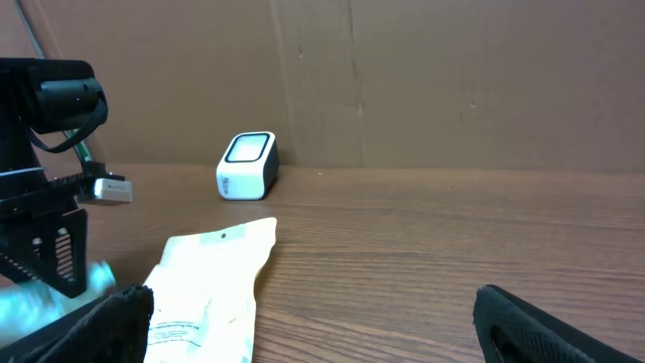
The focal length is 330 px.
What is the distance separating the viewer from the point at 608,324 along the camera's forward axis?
278 mm

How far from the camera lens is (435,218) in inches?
17.96

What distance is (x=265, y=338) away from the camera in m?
0.31

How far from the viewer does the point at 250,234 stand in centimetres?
42.7

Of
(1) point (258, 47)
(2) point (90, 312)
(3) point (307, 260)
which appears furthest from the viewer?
(1) point (258, 47)

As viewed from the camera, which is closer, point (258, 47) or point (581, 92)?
point (581, 92)

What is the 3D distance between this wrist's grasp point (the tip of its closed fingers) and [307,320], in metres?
0.25

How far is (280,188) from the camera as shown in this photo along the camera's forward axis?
0.61 m

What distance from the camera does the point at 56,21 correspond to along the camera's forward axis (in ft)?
2.64

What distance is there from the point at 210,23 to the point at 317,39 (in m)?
0.23

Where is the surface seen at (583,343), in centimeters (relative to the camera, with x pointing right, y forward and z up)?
(5.0, 6.1, -3.1)

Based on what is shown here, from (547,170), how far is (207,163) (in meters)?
0.70

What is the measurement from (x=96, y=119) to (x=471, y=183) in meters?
0.52

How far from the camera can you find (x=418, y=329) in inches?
11.69

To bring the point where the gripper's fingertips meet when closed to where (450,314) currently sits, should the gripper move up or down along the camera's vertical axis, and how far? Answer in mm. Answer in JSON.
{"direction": "down", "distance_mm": 92}

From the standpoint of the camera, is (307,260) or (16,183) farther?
(307,260)

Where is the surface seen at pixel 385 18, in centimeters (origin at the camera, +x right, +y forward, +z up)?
(10.7, 53.0, 26.3)

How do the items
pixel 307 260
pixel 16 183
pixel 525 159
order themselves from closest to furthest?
pixel 16 183 → pixel 307 260 → pixel 525 159

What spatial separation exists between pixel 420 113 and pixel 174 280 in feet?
1.51

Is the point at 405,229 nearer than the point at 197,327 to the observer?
No

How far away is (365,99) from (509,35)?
0.786ft

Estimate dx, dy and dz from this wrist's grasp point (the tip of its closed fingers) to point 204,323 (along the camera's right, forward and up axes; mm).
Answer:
(-107, 208, -98)

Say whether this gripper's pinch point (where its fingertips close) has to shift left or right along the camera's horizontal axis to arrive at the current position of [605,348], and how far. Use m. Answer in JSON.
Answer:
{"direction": "right", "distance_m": 0.053}

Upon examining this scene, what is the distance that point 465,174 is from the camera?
56.4cm

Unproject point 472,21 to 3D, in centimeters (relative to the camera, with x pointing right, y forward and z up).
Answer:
(23.1, 49.1, 24.0)

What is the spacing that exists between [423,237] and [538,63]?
32.1 centimetres

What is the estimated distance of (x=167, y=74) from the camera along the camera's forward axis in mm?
739
